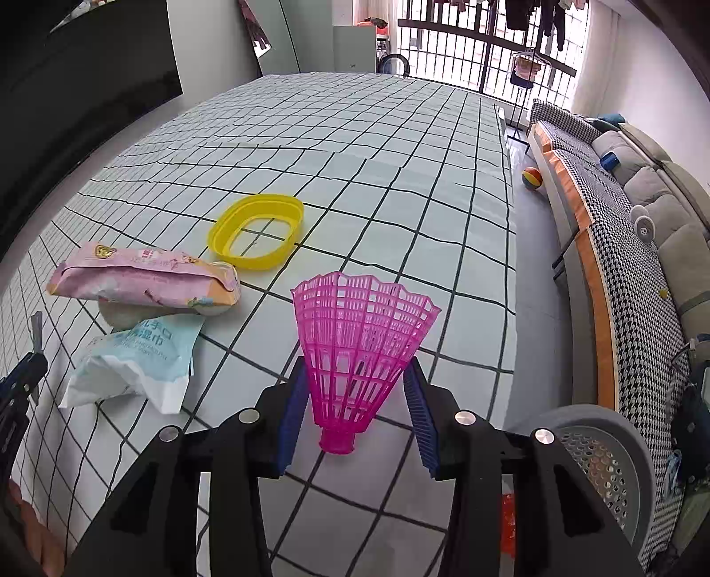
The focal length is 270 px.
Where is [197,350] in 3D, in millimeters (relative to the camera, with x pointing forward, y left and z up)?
(151, 101, -32)

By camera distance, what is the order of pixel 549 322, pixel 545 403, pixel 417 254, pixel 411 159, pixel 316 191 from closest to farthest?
pixel 417 254 → pixel 316 191 → pixel 411 159 → pixel 545 403 → pixel 549 322

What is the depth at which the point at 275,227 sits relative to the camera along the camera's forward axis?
0.210 metres

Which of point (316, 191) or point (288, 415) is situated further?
point (316, 191)

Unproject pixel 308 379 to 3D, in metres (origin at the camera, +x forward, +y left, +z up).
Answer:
(0.105, 0.019, -0.031)

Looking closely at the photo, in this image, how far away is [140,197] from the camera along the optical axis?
0.263 m

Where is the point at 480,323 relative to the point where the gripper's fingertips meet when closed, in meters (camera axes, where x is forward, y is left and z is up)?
(0.030, -0.077, 0.022)

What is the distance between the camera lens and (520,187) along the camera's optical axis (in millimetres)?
1614

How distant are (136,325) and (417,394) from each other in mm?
155

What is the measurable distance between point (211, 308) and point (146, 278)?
45 millimetres

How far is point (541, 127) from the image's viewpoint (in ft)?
4.705

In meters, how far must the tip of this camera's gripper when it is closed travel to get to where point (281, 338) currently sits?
0.055

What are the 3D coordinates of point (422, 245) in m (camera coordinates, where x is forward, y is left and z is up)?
(0.197, -0.049, 0.042)

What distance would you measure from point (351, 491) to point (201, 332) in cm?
13.2

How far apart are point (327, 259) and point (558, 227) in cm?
149.8

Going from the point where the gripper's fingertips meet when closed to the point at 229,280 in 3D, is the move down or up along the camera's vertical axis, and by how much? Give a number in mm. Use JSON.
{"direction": "up", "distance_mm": 49}

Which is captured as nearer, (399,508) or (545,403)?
(399,508)

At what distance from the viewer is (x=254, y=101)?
0.473m

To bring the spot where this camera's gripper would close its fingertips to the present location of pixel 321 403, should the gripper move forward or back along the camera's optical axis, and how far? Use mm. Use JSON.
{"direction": "back", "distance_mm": 26}

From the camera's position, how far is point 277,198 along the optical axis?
0.680 feet

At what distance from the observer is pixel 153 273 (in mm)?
122

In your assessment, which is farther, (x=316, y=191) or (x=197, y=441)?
(x=316, y=191)

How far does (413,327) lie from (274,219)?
161 millimetres

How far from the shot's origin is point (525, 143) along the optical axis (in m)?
2.153

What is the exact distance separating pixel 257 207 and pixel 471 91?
12.191 ft

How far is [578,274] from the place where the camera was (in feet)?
2.720

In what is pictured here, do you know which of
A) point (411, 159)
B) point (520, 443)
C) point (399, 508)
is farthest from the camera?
point (411, 159)
